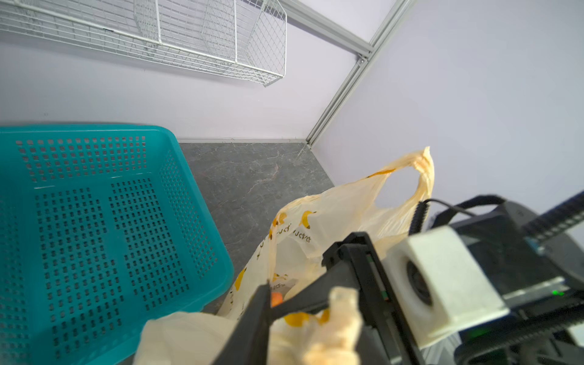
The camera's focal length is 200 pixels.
### How far into the scene is the surface at column 538, row 169, counting from the camera? Report lengths in centimetres. Reply in plain English.
The camera is 48.9 centimetres from the surface at column 538, row 169.

### Give me the direct distance from the surface at column 470, row 307 to the surface at column 401, row 290. Report lengths in centimetres. Reply in plain English.
Straight line: 2.8 centimetres.

### What distance separates the surface at column 132, row 199 from the camera? Report lengths in centimetres. Reply in plain English.
The surface at column 132, row 199 sits about 42.6 centimetres away.

### The surface at column 401, row 290 or the surface at column 352, row 140, which one's closer? Reply in plain English.
That would be the surface at column 401, row 290.

### Does the surface at column 477, row 131 appear deeper in the image than the surface at column 470, row 307? Return a boolean.
True

### The surface at column 490, row 273 is how far from the camera? Report lengths in centimetres. Reply in plain English.
7.5 centimetres from the camera.

